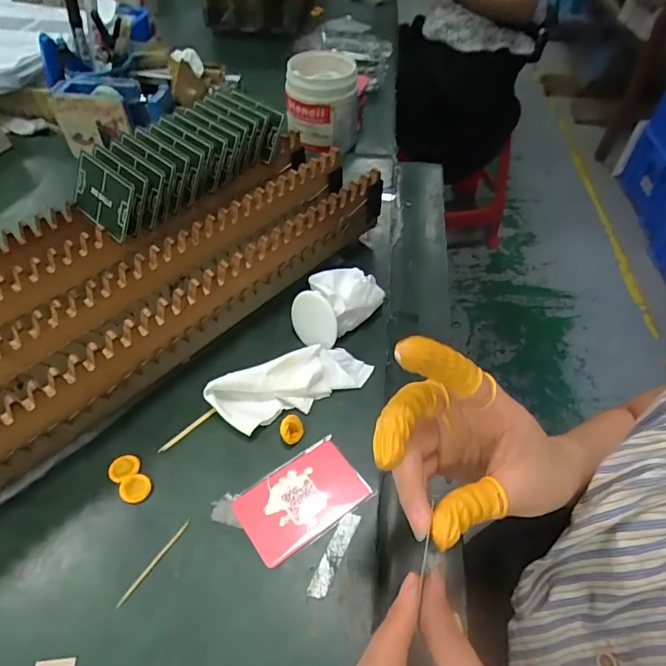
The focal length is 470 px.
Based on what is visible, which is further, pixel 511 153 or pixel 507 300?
pixel 511 153

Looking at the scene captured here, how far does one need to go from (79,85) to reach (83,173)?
214 millimetres

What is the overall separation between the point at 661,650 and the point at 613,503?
0.074m

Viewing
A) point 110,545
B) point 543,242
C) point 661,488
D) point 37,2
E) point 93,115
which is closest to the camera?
point 661,488

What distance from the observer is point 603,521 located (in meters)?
0.259

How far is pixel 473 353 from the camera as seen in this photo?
140.0 centimetres

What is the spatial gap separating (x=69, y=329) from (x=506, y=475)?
0.320m

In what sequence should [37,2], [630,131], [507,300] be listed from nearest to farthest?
[37,2] → [507,300] → [630,131]

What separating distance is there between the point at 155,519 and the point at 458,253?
1.473 meters

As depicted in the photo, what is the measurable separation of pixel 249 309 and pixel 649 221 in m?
1.809

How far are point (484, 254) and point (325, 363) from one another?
139.8 cm

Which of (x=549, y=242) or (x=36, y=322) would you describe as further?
(x=549, y=242)

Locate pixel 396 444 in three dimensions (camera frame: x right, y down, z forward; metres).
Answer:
(0.030, 0.052, 0.216)

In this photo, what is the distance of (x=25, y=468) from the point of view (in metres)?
0.320

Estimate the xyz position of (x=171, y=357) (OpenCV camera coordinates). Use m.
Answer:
(-0.127, 0.020, 0.371)

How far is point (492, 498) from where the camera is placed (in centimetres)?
23.4

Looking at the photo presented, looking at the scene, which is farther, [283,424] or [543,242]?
[543,242]

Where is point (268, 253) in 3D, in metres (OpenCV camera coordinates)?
(-0.054, -0.066, 0.395)

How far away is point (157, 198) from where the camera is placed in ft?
1.332

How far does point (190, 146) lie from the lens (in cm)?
42.5

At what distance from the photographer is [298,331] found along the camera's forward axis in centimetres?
42.3

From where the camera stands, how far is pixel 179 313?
0.356 m

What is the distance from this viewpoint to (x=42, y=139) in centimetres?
62.8
